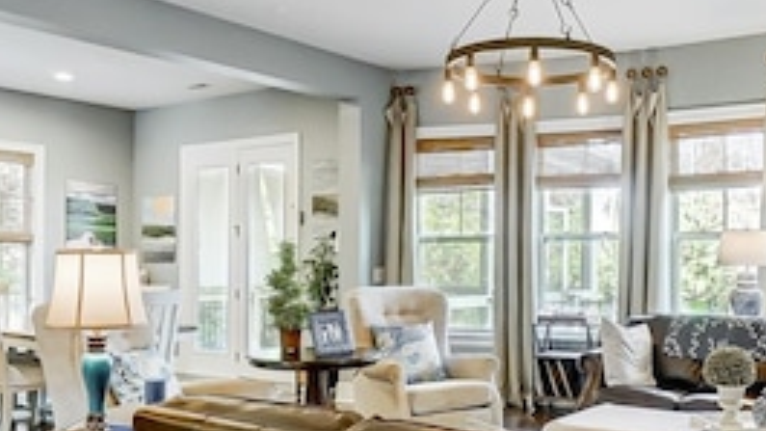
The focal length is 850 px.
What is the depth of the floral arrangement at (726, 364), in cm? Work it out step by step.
Edges: (702, 367), (756, 367)
True size ~ 25.5 cm
Size in pixels = 756 - 702 = 54 px
Depth = focal length * true size / size in pixels = 850 * 25.5 / 54 = 401.4 cm
